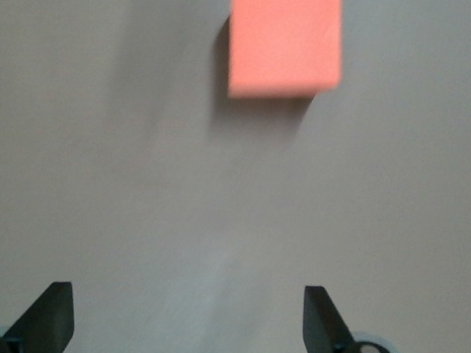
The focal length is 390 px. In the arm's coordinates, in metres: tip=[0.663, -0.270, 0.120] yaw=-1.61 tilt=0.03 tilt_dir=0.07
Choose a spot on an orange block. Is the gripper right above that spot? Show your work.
Orange block: pixel (286, 20)
Going straight down, the gripper lands at: (200, 233)
Gap right in the image ≈ 0.053 m
Gap up in the image ≈ 0.135 m
Image right, in the arm's axes = (cos(yaw), sin(yaw)) = (cos(-1.61), sin(-1.61)) = (-0.039, -0.999)
Image up, in the arm's axes = (-sin(yaw), cos(yaw)) = (0.999, -0.039)
Move = gap right * image right + gap up * image up = 0.053 * (-0.039, -0.999) + 0.135 * (0.999, -0.039) = (0.133, -0.058) m
Target = tip + move = (0.663, -0.270) + (0.133, -0.058) = (0.796, -0.328) m
Length of the move = sqrt(0.133^2 + (-0.058)^2) = 0.145 m
Lined up (within 0.02 m)? 0.145 >= 0.02, so no
